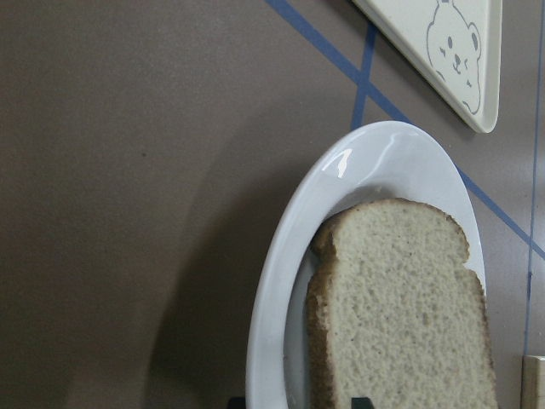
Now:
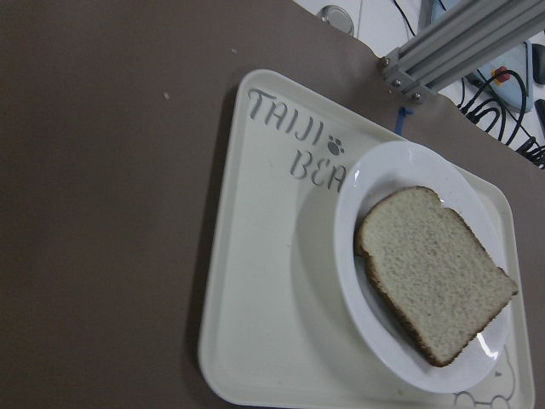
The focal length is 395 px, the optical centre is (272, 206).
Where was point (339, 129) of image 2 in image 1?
out of view
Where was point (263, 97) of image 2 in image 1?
out of view
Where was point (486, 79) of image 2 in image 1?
out of view
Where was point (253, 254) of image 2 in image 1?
out of view
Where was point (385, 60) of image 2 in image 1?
out of view
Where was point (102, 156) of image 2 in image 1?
out of view
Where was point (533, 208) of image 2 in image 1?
out of view
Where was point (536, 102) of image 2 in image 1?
out of view
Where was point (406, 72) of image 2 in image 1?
out of view
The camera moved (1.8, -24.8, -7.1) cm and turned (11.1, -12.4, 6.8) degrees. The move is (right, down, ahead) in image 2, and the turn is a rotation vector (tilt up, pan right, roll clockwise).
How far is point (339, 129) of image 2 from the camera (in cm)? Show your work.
Match in image 1: out of view, so can't triangulate
Estimated depth ≈ 38.5 cm
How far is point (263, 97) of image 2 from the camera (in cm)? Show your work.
Match in image 1: out of view, so can't triangulate
Estimated depth ≈ 34.5 cm
